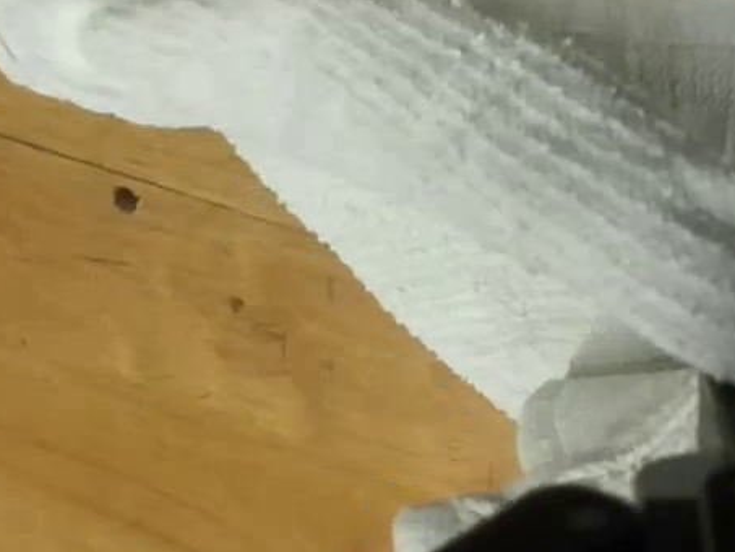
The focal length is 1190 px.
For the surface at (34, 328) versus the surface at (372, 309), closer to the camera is the surface at (372, 309).
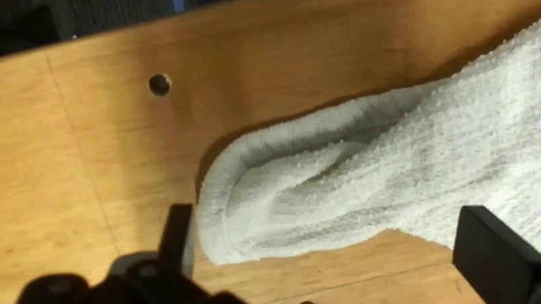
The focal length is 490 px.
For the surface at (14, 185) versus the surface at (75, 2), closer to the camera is the surface at (14, 185).
